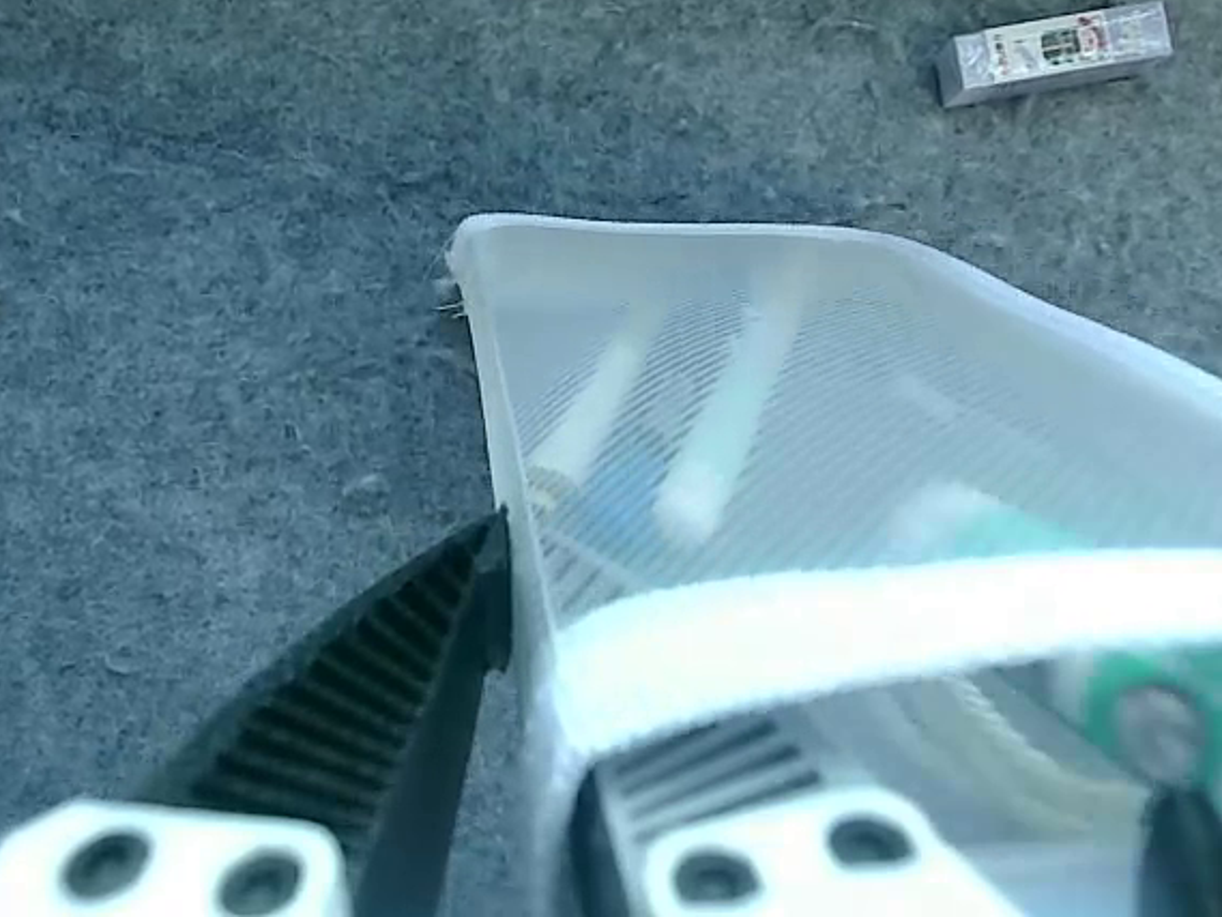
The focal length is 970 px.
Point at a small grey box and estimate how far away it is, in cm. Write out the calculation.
Position in the image: (1098, 46)
Edges: (938, 73), (1169, 33)
Size in pixels = sqrt((1169 - 938)^2 + (73 - 33)^2) = 234 px
Real size: about 6.4 cm
Depth = focal length * real size / size in pixels = 970 * 6.4 / 234 = 26.5 cm
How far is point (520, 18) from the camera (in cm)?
28.7
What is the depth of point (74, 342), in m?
0.282
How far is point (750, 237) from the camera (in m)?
0.282
